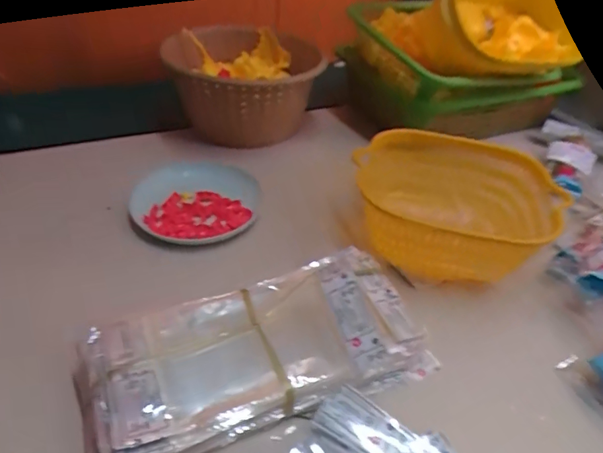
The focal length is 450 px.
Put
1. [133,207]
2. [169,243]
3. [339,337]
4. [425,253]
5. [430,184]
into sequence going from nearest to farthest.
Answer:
[339,337] < [425,253] < [169,243] < [430,184] < [133,207]

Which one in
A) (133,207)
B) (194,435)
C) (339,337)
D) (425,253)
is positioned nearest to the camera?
(194,435)

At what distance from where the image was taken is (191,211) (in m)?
0.504

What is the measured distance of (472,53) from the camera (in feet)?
1.853

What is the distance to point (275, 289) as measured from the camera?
0.392m

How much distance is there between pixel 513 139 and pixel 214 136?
0.464m

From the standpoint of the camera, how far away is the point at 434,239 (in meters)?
0.402

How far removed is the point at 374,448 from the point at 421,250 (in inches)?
7.02

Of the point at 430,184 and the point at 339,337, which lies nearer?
the point at 339,337

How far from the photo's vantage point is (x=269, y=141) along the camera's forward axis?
2.180 ft

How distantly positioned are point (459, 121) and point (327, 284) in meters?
0.403

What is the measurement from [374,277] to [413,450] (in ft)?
0.476

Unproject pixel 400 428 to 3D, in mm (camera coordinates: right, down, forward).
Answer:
(72, 147, 329)

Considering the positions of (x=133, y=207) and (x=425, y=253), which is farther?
(x=133, y=207)

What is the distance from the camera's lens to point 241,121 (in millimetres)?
574

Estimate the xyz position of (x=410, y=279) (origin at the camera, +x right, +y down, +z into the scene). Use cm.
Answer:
(10.9, 5.3, 44.9)

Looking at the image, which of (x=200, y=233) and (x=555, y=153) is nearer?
(x=200, y=233)

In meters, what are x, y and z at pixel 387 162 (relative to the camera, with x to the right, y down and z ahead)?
(0.099, -0.075, 0.522)

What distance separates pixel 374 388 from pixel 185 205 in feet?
0.940

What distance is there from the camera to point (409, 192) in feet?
1.815

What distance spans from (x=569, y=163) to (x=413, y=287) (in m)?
0.318

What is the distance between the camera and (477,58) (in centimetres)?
57.8

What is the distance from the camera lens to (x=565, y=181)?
1.861 feet
